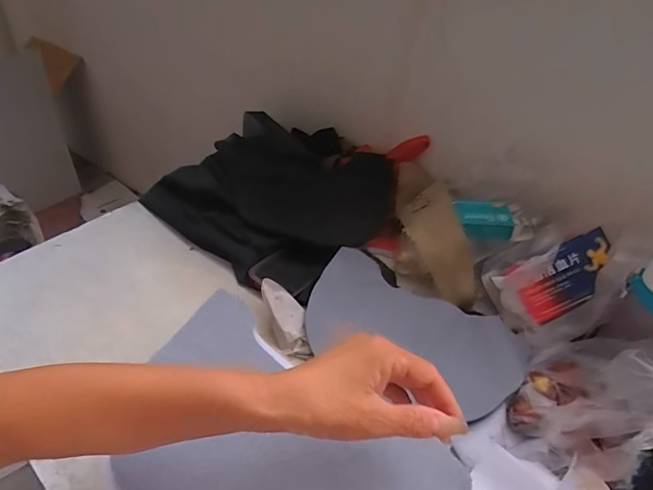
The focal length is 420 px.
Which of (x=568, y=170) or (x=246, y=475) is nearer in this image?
(x=246, y=475)

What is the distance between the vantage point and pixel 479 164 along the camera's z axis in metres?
0.65

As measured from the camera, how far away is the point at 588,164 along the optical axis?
587mm

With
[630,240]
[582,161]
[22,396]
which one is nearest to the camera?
[22,396]

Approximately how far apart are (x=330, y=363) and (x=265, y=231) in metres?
0.40

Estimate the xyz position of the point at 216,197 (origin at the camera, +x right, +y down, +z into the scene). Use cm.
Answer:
(-18.1, -7.8, 68.1)

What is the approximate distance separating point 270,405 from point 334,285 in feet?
1.14

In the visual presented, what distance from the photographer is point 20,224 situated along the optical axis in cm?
106.7

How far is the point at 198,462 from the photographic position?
0.33m

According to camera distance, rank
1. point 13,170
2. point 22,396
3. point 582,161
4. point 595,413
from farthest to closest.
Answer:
point 13,170 > point 582,161 > point 595,413 > point 22,396

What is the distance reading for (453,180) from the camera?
0.68 m

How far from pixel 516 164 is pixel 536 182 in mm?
36

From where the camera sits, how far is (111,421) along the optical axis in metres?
0.26

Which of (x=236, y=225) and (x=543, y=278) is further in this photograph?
(x=236, y=225)

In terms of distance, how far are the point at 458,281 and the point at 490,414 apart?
0.18 meters

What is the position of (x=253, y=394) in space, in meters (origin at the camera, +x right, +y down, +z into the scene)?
(-0.045, 0.091, 0.255)

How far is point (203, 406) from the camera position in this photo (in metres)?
0.26

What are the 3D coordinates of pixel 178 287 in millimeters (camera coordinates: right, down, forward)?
(-216, 62, 602)

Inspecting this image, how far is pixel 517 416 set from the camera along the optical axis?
46.7 centimetres

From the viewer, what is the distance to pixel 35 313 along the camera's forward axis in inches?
21.63

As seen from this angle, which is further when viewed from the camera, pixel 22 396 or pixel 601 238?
pixel 601 238

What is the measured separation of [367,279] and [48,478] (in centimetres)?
43.0

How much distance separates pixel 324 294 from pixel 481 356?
20.5cm
